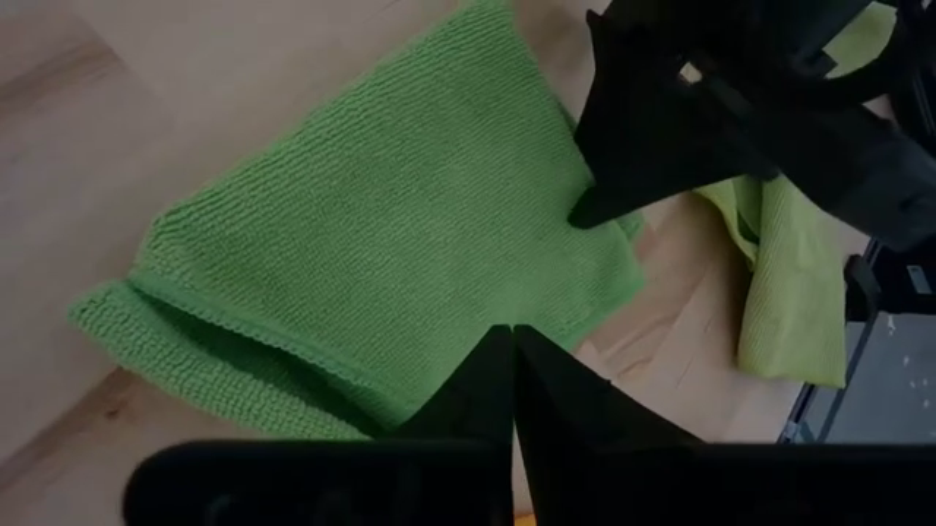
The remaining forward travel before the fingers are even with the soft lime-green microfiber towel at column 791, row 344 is 18.1 cm.
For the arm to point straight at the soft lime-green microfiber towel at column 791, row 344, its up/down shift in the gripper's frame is 9.9 cm down.
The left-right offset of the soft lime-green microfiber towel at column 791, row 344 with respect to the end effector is 20.3 cm right.
